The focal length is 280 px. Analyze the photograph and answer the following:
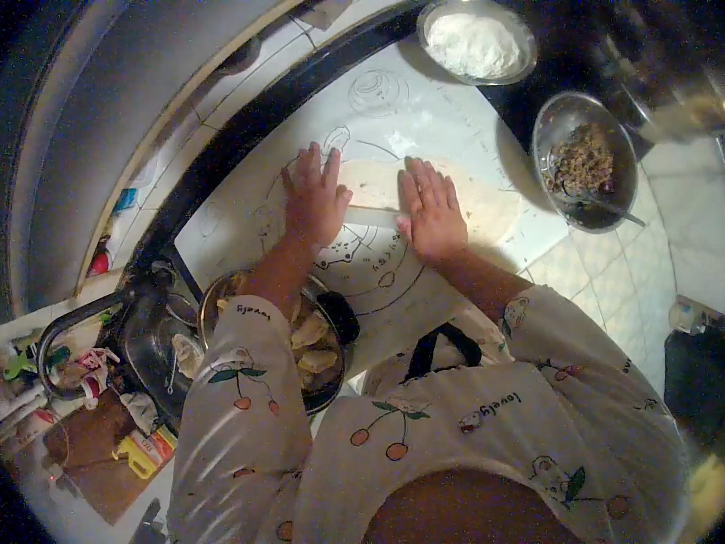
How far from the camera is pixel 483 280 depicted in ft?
1.192

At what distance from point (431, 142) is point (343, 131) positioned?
14.4cm

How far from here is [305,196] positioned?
1.363ft

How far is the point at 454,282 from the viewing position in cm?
39.1

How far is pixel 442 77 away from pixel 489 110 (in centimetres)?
9.7

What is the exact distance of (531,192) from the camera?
387 millimetres

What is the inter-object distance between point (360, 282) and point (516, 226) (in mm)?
278

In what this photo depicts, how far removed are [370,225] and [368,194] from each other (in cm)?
5.1

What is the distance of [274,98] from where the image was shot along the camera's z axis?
0.374 meters

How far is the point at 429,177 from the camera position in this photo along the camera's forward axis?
37.5cm

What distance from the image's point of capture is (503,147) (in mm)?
380

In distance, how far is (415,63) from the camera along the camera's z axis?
0.371m

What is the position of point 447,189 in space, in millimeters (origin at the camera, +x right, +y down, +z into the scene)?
(121, -118, 374)

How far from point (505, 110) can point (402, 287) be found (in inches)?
14.06

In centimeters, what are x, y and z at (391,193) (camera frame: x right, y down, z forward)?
(4.5, -12.3, 42.4)

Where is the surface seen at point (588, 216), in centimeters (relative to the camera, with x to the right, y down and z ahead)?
(40.0, -9.7, 36.7)

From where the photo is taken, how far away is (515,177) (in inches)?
15.17
